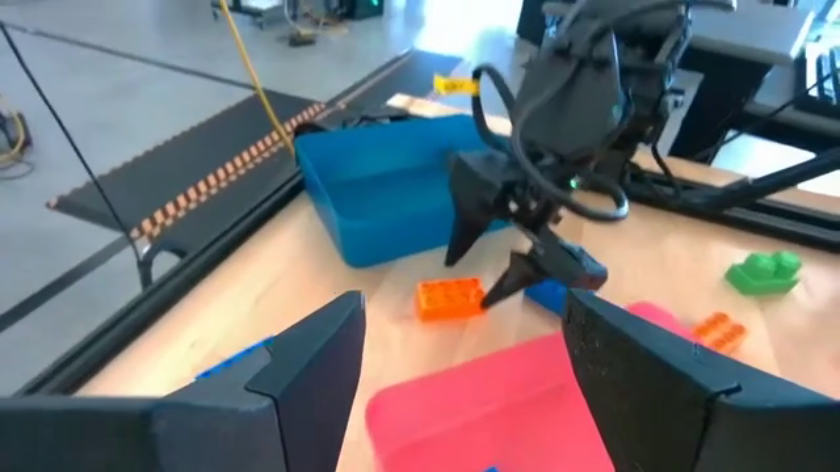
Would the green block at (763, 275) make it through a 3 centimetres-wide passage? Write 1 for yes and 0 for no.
0

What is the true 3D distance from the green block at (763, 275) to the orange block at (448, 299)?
34.5 centimetres

